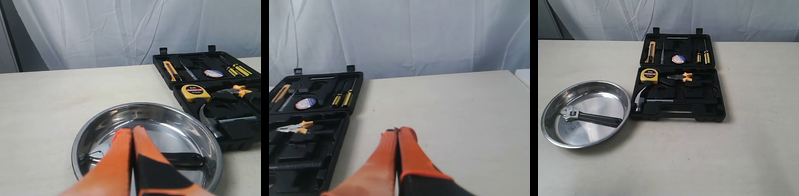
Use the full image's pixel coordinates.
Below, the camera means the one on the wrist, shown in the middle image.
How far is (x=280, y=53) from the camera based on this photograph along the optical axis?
0.735m

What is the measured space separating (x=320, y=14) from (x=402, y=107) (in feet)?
1.333

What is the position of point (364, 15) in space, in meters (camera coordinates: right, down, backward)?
(-0.111, -0.239, -0.649)

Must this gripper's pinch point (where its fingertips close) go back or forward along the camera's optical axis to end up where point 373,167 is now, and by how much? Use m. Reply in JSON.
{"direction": "back", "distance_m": 0.044}

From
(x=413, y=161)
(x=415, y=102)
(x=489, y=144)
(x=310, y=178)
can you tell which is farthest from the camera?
(x=415, y=102)

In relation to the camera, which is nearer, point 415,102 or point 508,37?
point 415,102

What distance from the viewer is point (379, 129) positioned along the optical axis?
1.570ft

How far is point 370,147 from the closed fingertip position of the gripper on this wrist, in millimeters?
332

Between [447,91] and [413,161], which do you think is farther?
[447,91]

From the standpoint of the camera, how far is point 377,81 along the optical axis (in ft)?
2.250

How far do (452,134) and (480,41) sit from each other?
391 millimetres

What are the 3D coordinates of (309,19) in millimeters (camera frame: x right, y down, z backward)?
(-290, -228, -663)

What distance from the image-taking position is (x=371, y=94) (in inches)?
24.26

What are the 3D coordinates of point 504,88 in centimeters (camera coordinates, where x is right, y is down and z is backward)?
(30.8, -0.2, -59.1)

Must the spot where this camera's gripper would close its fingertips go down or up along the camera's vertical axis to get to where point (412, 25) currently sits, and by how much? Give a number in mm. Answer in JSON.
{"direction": "up", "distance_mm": 243}

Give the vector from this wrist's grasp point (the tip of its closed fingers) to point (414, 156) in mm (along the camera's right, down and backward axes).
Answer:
(7, -4, 37)

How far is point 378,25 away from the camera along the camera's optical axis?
2.190 ft

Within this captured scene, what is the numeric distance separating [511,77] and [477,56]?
13.6 cm

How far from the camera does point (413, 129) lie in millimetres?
472

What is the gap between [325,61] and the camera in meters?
0.747

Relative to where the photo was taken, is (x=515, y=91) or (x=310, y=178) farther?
(x=515, y=91)

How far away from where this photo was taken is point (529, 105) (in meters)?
0.515

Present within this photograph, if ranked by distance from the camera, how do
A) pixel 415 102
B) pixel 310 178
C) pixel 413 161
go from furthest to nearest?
pixel 415 102 → pixel 310 178 → pixel 413 161

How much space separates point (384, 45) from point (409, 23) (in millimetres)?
117

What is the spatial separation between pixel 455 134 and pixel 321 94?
0.386 meters

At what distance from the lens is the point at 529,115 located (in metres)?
0.487

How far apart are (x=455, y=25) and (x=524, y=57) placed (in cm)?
28.5
